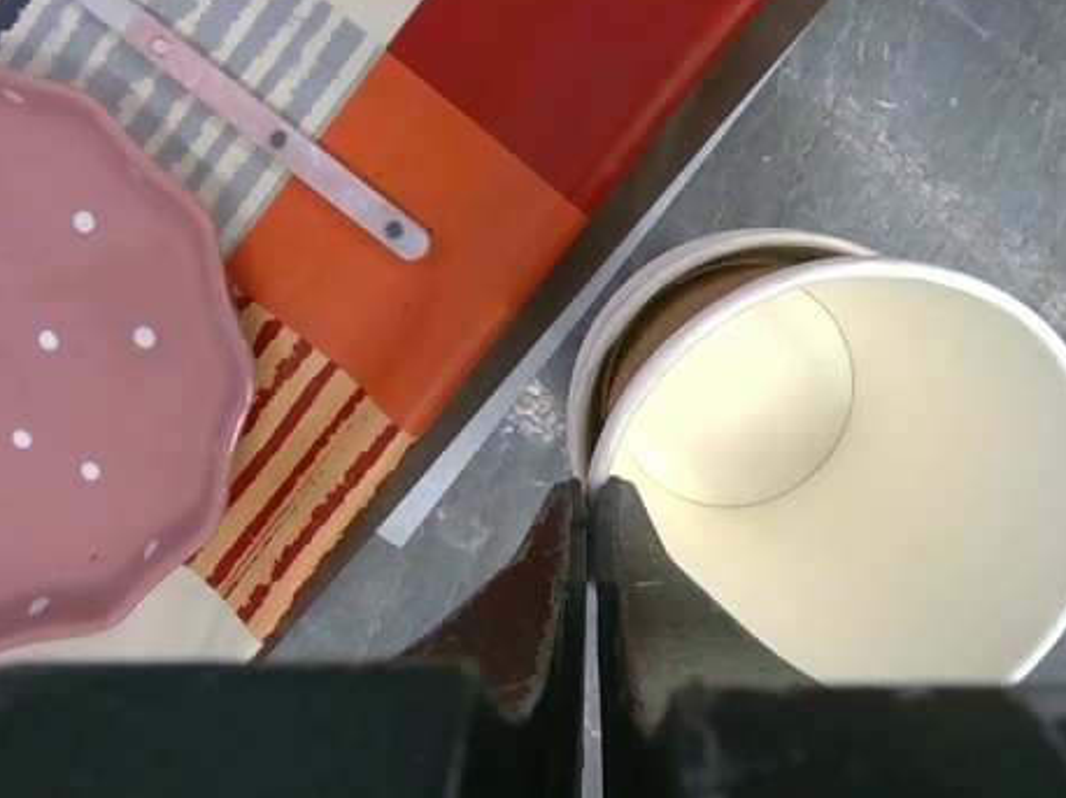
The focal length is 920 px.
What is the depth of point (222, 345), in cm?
29.3
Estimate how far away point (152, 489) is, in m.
0.306
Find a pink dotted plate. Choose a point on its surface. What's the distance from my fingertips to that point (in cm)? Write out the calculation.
Where the fingertips would meet: pixel (594, 494), depth ≈ 14.9 cm
Pink dotted plate: pixel (50, 364), depth ≈ 30.0 cm
Forward = object depth - fingertip depth = 30.0 - 14.9 = 15.1 cm
Right of the fingertips ≈ -18.2 cm
Down from the fingertips ≈ -2.4 cm
Straight-line distance = √(forward² + right² + down²) = √(15.1² + (-18.2)² + (-2.4)²) = 23.8 cm
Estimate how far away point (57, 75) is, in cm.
29.2
